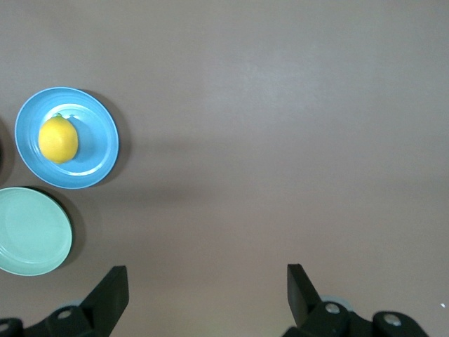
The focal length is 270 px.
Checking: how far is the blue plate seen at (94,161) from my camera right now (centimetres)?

54.3 cm

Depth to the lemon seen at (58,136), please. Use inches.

19.0 in

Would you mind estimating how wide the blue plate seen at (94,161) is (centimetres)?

19.7 cm

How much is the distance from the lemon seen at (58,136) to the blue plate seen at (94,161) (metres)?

0.081 m

